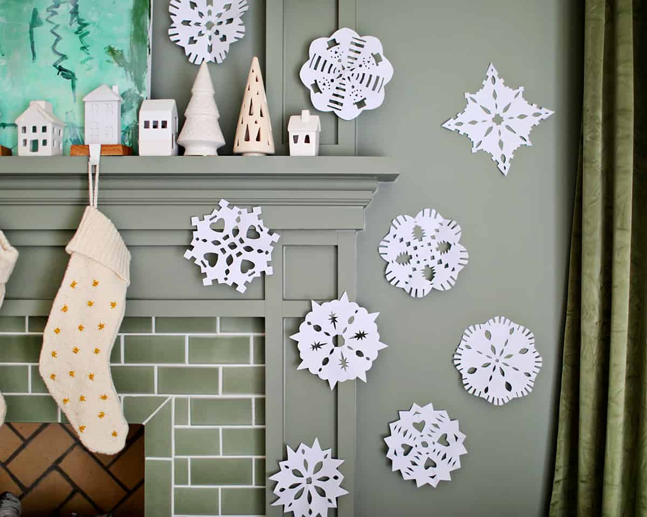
The scene depth at the cream knit stocking @ <88, 334> is 1.66 m.
The stocking cuff @ <101, 243> appears at a camera distance of 1.66 m.
The distance from the camera to the small white ceramic house @ <103, 116> is 1.72 m.
The distance from the camera to the wooden block on mantel @ <103, 151> is 1.68 m.
The distance from the camera to the spot at <104, 75> is 1.75 m.
The spot at <443, 123> has a depth from the camera of 1.82 m.
